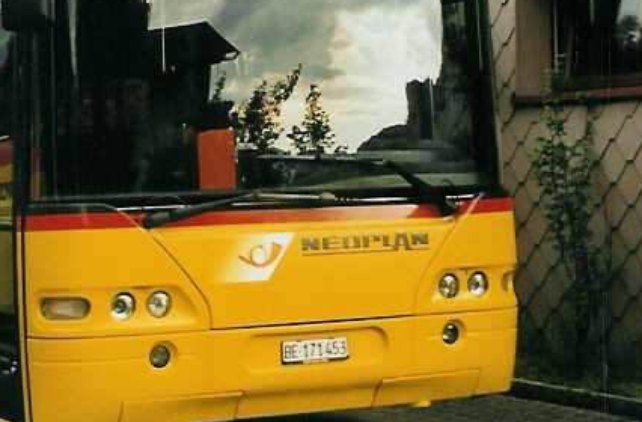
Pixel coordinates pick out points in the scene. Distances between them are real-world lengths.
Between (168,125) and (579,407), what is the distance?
154 inches

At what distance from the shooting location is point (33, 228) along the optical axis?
6806 millimetres

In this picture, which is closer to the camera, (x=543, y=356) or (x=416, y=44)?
(x=416, y=44)

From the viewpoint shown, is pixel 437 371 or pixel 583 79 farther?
pixel 583 79

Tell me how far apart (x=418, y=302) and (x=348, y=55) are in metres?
1.20

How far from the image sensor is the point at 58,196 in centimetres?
676

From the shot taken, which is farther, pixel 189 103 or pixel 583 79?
pixel 583 79

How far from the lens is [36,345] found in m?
6.81

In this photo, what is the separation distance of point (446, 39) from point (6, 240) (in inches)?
91.2

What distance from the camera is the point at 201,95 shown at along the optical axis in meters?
6.95

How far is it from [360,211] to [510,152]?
4.45m

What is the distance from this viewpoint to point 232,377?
6980mm

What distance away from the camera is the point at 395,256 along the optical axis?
7336 mm

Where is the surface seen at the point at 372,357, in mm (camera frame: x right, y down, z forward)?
(237, 677, 7308)

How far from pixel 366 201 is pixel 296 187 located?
36 cm

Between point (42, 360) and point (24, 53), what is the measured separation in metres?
1.37

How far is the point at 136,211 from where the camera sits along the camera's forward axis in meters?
6.81

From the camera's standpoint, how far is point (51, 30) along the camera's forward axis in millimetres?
6796

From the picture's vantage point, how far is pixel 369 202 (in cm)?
729

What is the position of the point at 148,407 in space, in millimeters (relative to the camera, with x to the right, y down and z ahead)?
(-755, 860, 6852)

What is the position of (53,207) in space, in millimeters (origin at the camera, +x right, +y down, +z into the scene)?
(-1164, -14, 6749)
